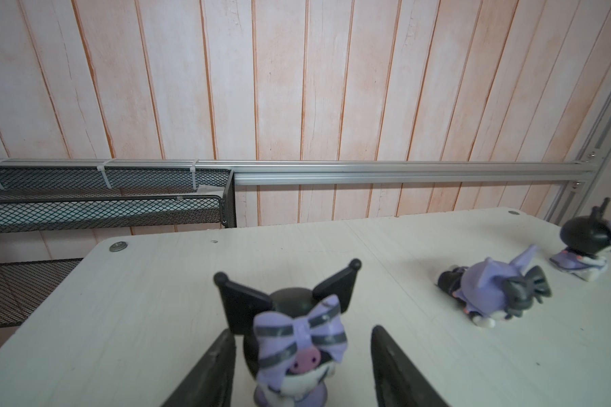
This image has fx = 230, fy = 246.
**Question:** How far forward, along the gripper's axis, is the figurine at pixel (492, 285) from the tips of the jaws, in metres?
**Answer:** 0.035 metres.

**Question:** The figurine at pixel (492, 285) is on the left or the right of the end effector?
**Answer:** Looks like right.

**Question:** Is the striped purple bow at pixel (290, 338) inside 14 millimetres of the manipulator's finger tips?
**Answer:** no

